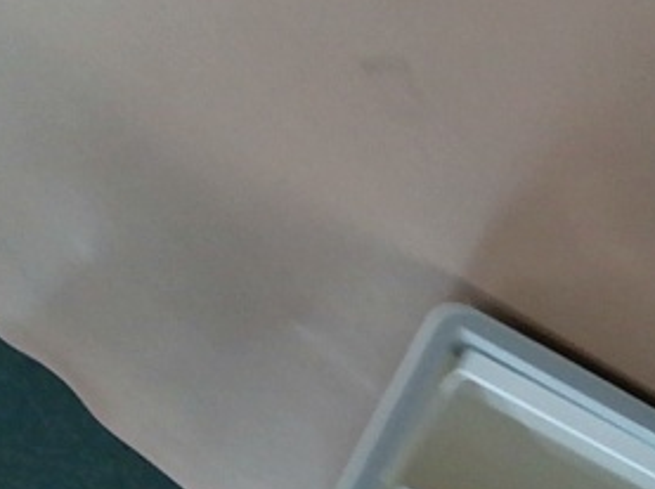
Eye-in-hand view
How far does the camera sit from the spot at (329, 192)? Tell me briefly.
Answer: Somewhere near 38.4 cm.
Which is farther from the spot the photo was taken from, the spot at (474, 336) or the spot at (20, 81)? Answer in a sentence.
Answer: The spot at (20, 81) is farther.
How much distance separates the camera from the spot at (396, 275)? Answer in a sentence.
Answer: It's 40.1 cm away.
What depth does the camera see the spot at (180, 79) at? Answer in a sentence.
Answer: I'd estimate 38.4 cm.
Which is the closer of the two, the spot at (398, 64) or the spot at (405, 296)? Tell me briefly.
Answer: The spot at (398, 64), it seems.
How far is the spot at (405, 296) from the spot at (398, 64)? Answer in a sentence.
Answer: The distance is about 12.8 cm.
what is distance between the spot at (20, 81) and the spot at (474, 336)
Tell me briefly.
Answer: Estimated: 24.5 cm.
